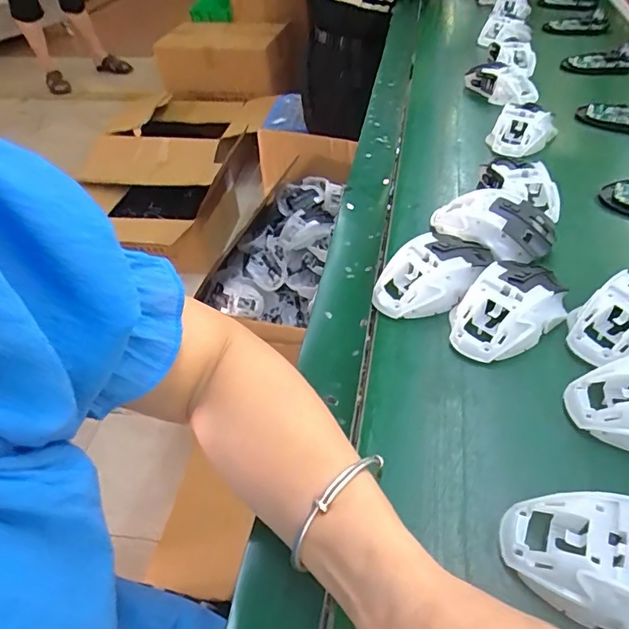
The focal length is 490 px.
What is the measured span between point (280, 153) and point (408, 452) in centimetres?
90.9

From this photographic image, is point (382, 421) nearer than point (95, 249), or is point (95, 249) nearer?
point (95, 249)

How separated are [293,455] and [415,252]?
0.232 m

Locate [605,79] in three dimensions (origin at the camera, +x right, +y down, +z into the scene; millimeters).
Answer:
(452, -363, 748)

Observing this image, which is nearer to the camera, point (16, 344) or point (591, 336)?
point (16, 344)

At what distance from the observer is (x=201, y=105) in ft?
6.871

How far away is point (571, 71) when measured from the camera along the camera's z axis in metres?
0.757

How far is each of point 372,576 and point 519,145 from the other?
531mm

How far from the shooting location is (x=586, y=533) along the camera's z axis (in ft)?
0.797

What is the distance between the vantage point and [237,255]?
1.028 meters

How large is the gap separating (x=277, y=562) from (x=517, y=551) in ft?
0.435

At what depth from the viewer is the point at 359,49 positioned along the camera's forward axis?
43.73 inches

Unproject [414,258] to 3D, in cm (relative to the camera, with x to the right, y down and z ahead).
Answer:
(8.6, -4.8, 41.6)

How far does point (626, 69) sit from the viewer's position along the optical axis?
2.447 feet

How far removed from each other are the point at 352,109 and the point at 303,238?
43.2 cm

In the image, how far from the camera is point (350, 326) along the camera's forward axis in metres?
0.403

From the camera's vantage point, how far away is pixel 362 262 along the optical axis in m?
0.460

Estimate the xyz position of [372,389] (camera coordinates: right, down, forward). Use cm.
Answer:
(4.4, 5.7, 36.4)

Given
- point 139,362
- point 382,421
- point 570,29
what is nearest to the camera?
point 139,362

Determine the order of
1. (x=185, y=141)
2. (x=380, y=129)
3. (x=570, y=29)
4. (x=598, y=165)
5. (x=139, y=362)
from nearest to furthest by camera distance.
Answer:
1. (x=139, y=362)
2. (x=598, y=165)
3. (x=380, y=129)
4. (x=570, y=29)
5. (x=185, y=141)

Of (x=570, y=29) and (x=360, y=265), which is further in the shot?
(x=570, y=29)

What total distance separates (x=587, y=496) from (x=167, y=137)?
1929 mm

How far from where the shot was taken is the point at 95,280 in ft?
0.709
